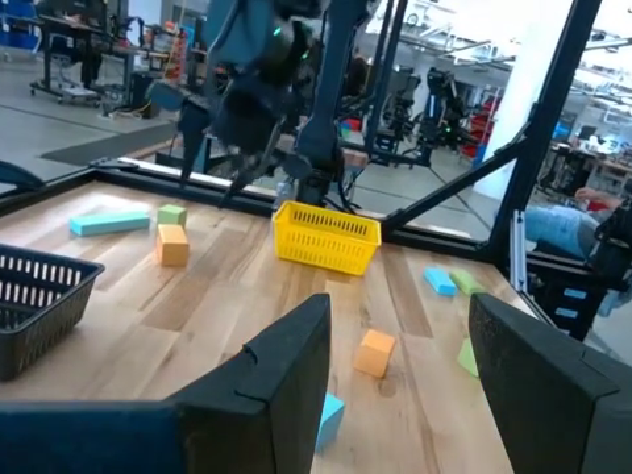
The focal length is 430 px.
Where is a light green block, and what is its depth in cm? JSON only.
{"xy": [173, 212], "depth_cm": 58.8}
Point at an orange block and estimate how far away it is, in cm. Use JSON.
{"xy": [378, 342], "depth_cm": 40.6}
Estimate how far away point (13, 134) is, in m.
3.451
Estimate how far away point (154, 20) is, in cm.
371.9
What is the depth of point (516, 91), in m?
3.760
